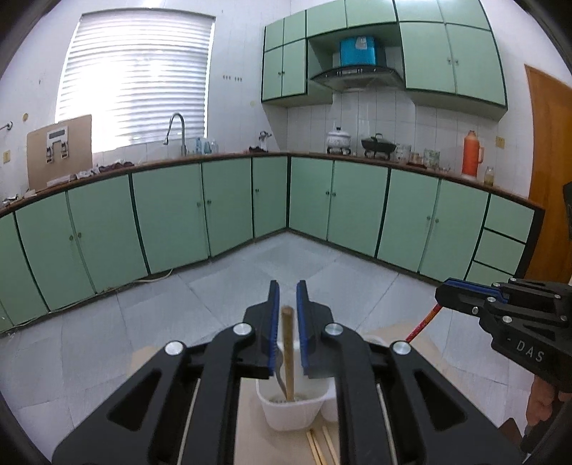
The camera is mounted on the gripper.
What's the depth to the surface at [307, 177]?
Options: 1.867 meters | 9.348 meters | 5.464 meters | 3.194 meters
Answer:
1.867 meters
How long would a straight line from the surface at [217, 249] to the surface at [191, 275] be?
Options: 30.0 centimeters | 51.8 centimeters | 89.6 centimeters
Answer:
30.0 centimeters
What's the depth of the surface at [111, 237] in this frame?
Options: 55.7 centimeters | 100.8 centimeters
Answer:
100.8 centimeters
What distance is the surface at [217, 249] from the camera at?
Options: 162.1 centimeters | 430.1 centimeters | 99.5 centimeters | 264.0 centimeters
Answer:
162.1 centimeters
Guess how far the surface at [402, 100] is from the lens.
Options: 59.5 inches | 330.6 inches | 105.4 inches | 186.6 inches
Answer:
59.5 inches
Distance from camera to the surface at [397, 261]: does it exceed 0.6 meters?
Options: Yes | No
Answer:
Yes
